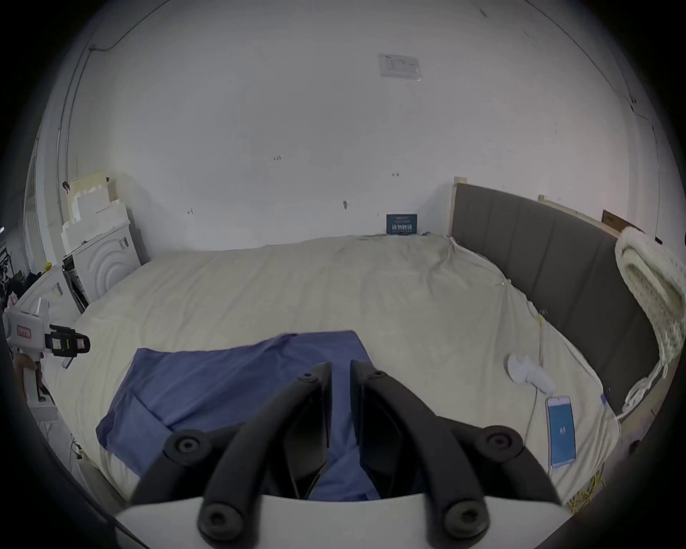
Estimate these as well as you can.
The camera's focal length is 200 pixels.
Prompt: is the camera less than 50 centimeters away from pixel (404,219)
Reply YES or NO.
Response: NO

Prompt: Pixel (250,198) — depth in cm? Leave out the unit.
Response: 100.4

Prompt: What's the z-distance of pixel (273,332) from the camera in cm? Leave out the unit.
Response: 46.7

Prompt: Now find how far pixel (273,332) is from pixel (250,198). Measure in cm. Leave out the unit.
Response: 85.3

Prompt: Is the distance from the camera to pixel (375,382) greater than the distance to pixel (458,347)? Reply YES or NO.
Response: NO

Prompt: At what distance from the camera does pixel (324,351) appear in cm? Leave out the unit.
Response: 38.2

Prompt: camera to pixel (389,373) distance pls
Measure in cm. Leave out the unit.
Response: 35.6

